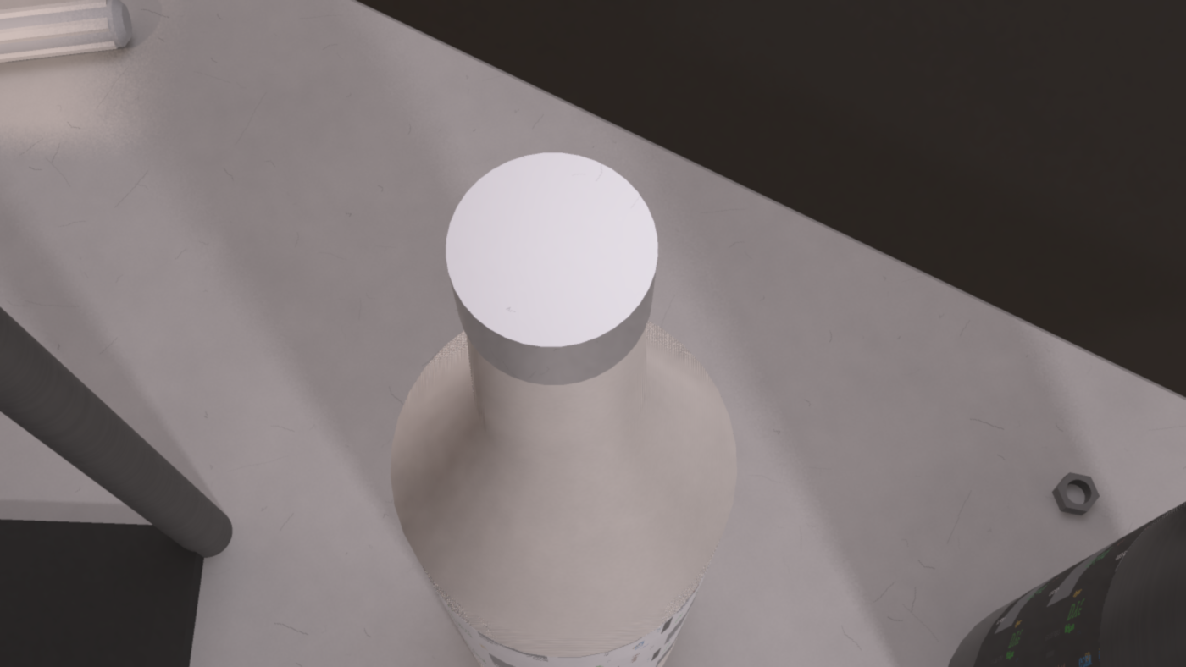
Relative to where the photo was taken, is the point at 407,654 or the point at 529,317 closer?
the point at 529,317

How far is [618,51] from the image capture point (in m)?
1.007

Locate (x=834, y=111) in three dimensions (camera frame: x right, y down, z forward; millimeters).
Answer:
(163, -150, 933)

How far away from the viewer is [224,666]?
0.469 m

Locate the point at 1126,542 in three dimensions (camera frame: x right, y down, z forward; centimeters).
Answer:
(13.0, 5.1, 33.9)

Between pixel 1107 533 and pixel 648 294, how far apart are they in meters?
0.347

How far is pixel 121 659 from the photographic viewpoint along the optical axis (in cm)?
46.0

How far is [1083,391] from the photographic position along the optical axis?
0.505m

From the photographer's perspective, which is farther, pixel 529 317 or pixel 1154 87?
pixel 1154 87

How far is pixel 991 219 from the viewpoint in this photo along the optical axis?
37.53 inches

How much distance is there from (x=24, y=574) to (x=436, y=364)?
246 mm

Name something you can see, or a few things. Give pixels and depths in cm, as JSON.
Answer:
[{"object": "nut", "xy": [1083, 485], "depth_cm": 48.9}]

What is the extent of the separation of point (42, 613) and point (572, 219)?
1.123 ft

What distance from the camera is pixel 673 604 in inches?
12.16

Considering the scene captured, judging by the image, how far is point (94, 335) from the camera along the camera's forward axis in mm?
511

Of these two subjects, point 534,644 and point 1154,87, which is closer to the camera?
point 534,644

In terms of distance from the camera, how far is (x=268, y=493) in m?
0.490

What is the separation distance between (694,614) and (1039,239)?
22.22 inches
